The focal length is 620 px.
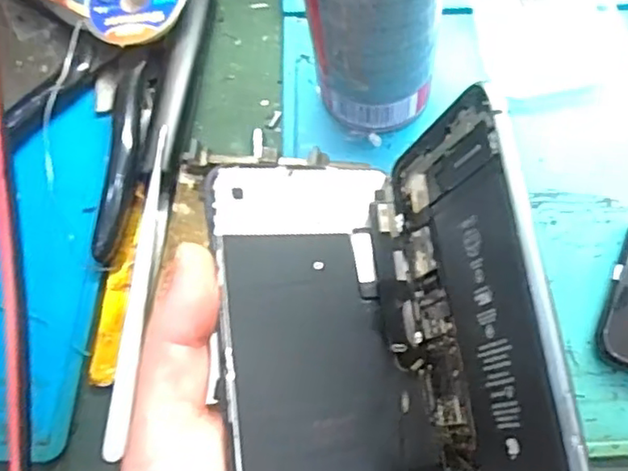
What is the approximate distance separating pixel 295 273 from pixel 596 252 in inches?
5.19

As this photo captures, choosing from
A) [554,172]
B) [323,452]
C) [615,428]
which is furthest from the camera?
[554,172]

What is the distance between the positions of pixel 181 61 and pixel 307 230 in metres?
0.114

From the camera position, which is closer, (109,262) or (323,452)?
(323,452)

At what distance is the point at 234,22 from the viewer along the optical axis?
317 millimetres

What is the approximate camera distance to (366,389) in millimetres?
213

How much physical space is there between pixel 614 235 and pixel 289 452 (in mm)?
164

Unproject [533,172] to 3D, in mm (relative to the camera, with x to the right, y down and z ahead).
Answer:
(97, -28, 266)

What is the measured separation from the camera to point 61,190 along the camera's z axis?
27.6 centimetres

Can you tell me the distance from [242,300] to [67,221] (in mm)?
106

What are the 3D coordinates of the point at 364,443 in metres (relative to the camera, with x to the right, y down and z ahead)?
(0.017, 0.070, 0.207)

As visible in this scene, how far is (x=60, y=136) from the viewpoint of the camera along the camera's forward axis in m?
0.286

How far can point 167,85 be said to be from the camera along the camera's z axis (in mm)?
289

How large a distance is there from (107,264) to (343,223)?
105mm

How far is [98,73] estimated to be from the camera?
302mm

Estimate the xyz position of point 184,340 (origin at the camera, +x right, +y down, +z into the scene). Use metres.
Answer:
(-0.038, 0.032, 0.195)

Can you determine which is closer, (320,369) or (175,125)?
(320,369)

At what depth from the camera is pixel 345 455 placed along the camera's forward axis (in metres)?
0.205

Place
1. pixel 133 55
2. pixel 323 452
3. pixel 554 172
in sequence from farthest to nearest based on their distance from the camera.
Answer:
pixel 133 55 → pixel 554 172 → pixel 323 452

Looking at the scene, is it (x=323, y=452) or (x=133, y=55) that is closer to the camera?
(x=323, y=452)

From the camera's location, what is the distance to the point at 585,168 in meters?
0.266

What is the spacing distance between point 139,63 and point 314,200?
12.2 cm

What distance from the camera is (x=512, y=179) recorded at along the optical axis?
0.566 feet
